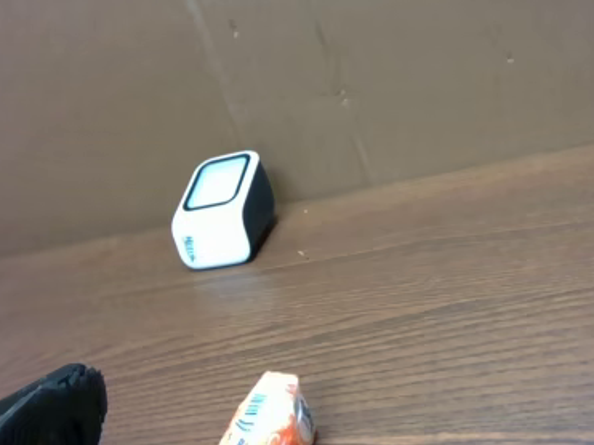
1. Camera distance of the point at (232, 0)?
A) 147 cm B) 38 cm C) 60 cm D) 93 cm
C)
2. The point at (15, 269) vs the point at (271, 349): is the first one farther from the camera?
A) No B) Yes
B)
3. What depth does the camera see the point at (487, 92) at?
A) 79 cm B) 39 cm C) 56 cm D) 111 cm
C)
